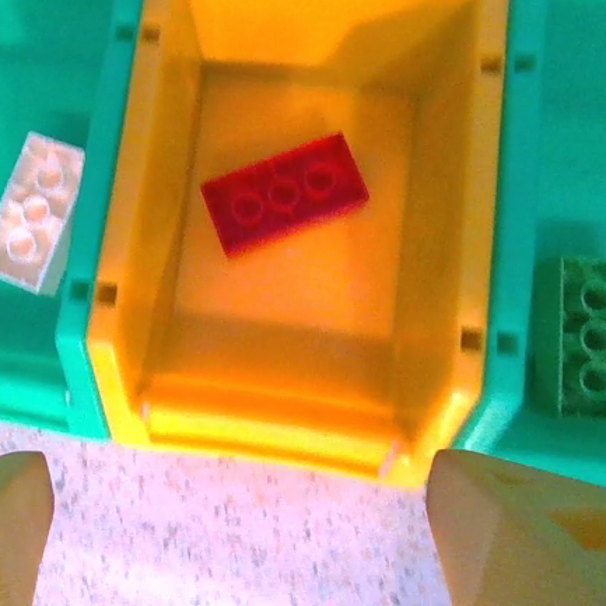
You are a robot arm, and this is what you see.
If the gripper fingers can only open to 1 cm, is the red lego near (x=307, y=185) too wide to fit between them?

yes

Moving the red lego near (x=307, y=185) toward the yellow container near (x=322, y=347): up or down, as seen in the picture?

down

